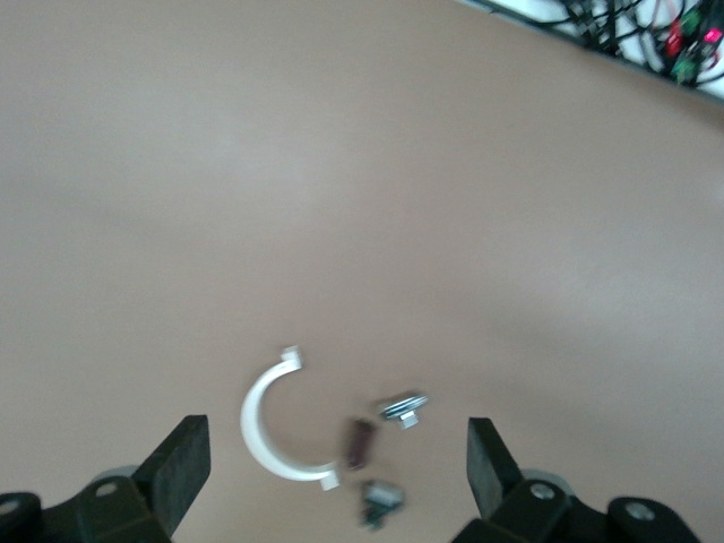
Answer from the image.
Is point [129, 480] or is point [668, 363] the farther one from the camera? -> Point [668, 363]
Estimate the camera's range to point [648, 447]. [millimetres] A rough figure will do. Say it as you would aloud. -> Five hundred ninety-one millimetres
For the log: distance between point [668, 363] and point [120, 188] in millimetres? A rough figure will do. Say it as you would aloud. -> Seven hundred sixty-five millimetres
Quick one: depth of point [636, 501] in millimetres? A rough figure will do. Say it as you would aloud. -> Ninety-nine millimetres
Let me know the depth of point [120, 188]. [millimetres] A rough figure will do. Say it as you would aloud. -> Five hundred eighty millimetres
